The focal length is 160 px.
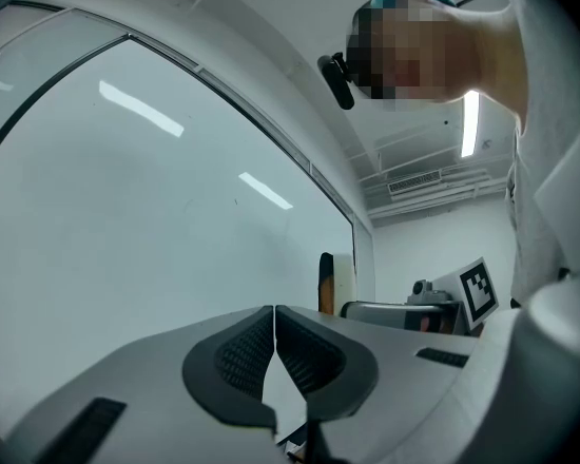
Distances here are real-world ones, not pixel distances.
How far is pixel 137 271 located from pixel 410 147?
3.162m

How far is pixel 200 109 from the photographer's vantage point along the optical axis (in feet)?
0.810

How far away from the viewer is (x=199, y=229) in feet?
0.742

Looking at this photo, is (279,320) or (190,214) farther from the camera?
(190,214)

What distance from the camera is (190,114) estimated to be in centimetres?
22.8

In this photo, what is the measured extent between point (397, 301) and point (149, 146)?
3219 millimetres

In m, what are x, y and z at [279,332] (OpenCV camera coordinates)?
(-0.006, 0.068, 0.096)

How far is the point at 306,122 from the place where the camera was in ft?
4.731

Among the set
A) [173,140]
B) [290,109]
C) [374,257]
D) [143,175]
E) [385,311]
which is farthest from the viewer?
[374,257]

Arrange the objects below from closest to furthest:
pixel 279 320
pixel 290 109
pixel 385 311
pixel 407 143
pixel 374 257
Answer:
1. pixel 279 320
2. pixel 385 311
3. pixel 290 109
4. pixel 407 143
5. pixel 374 257

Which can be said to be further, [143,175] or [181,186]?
[181,186]

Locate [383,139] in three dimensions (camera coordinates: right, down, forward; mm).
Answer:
(1426, -1376, 2049)

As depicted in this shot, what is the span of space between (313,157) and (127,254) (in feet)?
4.908

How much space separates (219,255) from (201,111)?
29.5cm

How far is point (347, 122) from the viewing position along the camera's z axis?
6.223 feet

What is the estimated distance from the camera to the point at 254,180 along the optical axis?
344 millimetres

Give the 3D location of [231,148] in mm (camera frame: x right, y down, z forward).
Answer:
(-122, -180, 301)

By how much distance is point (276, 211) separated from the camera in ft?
1.273

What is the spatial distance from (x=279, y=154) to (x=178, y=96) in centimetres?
29.9

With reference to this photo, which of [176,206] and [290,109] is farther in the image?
[290,109]

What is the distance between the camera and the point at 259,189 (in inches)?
13.90

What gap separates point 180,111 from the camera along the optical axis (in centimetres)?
21.2

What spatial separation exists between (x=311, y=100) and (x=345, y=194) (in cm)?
126.8
